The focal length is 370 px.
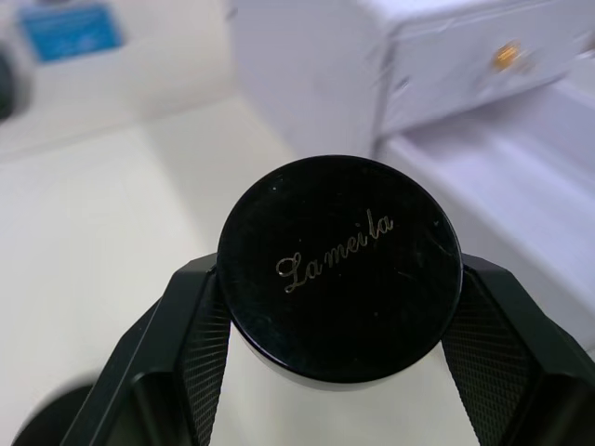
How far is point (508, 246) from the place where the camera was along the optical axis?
0.498 ft

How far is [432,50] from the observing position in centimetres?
15.4

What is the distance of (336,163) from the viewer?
0.081m

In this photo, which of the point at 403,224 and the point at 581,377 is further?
the point at 403,224

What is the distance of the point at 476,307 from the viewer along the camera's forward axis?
0.071 meters

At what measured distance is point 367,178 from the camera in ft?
0.264

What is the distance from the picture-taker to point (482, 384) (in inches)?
2.72

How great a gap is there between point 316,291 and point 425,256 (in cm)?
2.3

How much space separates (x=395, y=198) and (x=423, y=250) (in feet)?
0.041

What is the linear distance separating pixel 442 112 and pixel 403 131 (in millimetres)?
26

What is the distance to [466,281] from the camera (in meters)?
0.075

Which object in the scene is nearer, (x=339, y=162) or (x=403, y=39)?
(x=339, y=162)

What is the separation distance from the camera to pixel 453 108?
18.9 centimetres

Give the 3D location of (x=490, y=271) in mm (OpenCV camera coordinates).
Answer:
(39, 10, 75)

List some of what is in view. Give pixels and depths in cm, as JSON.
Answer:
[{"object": "black compact", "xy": [339, 268], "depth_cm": 7.5}]

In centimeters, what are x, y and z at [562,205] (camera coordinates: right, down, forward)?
(17.3, -1.1, 23.7)

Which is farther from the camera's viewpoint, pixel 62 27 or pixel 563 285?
pixel 62 27
